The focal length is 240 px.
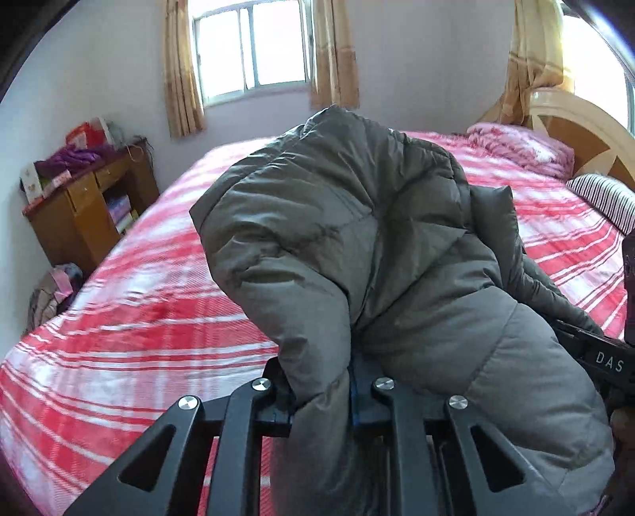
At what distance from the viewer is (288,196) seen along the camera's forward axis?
0.346 ft

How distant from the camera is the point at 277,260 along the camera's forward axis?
0.094m

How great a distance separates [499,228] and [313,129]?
126 millimetres

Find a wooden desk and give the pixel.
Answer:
(79, 214)

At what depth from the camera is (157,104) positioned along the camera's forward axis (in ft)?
4.599

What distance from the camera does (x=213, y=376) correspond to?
196 mm

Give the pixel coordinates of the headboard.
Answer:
(575, 131)

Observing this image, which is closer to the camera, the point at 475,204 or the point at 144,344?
the point at 475,204

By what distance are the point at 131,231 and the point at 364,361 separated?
23.31 inches

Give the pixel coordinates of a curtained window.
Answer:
(254,47)

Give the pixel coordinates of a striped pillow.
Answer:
(603, 198)

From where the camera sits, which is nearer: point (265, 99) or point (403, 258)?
point (403, 258)

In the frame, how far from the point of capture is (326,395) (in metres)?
0.074

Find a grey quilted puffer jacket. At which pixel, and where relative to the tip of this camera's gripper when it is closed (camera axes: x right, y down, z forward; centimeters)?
(357, 246), offset (1.8, -4.7, -2.0)

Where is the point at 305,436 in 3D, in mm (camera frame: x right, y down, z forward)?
(-4, 54, 69)

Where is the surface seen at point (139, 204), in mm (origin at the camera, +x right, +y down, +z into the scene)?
(-1498, -588, 1612)

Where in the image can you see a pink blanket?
(520, 151)

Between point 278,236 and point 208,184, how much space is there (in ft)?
2.066

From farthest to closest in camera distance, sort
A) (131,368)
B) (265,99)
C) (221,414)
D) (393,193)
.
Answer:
(265,99) → (131,368) → (393,193) → (221,414)

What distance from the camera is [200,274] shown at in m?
0.307

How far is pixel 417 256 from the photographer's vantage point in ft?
0.364

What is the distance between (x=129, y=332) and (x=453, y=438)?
0.326 m

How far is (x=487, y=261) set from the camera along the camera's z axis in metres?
0.114
